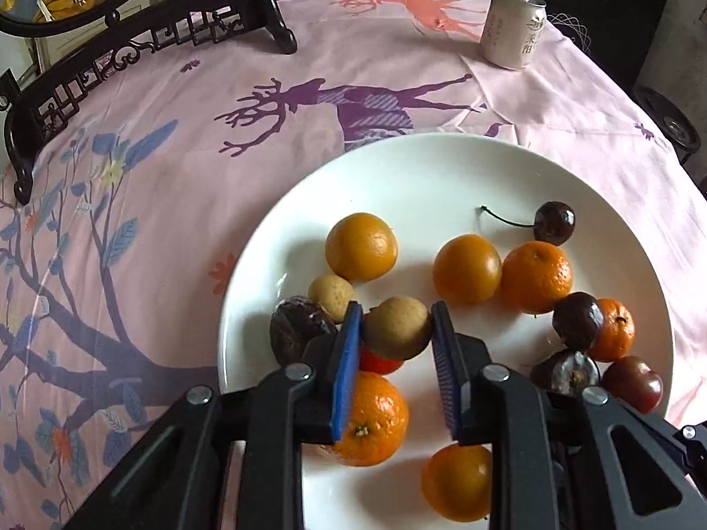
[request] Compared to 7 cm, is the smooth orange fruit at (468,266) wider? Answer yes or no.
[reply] no
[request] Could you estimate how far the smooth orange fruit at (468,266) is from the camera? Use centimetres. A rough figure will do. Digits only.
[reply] 16
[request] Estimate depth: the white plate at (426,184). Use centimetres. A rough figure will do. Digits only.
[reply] 21
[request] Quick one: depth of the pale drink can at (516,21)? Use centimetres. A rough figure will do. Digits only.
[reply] 29
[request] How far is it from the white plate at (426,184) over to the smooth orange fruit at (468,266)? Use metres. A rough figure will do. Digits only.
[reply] 0.07
